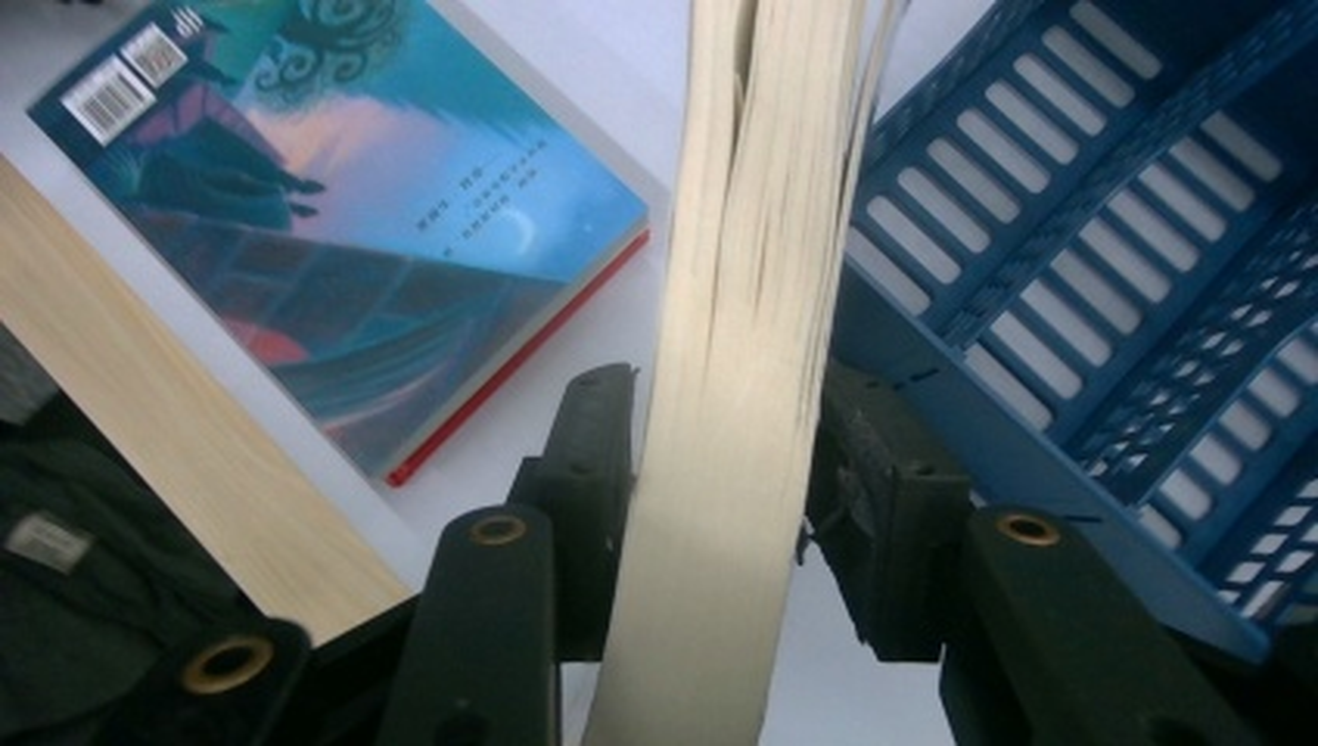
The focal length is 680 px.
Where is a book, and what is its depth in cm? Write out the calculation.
Location: (377, 209)
Opposite edges: (206, 306), (472, 40)
Apparent span = sqrt((472 - 206)^2 + (306 - 40)^2) = 376 px
True span ≈ 16.9 cm
Distance = focal length * true span / apparent span = 680 * 16.9 / 376 = 30.6 cm
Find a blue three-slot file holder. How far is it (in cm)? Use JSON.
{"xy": [1077, 303], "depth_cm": 34.0}
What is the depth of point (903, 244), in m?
0.345
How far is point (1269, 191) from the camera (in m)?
0.350
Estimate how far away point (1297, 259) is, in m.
0.291
